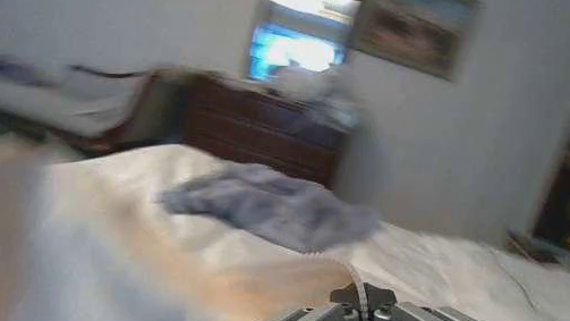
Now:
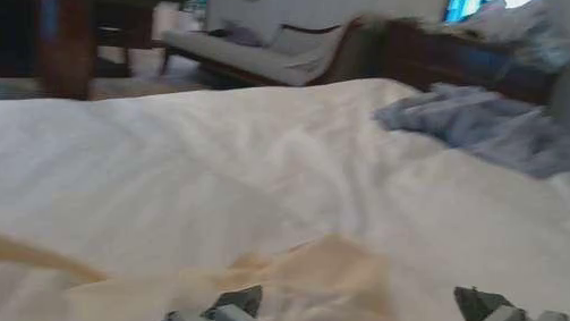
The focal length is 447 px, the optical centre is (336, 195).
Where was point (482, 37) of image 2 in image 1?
[283, 97]
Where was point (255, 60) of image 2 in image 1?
[37, 104]
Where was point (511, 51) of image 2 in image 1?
[310, 111]
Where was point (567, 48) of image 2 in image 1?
[355, 110]
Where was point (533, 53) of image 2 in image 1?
[328, 114]
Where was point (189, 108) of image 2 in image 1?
out of view
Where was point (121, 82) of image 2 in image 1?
out of view
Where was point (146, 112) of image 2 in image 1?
out of view
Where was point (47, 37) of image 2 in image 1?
out of view
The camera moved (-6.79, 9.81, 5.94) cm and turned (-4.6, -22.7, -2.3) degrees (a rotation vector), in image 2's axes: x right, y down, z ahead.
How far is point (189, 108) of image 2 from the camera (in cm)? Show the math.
Match in image 1: out of view, so can't triangulate
Depth by eye ~ 77.6 cm
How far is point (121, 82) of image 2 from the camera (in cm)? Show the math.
Match in image 1: out of view, so can't triangulate
Depth by eye ~ 328.9 cm
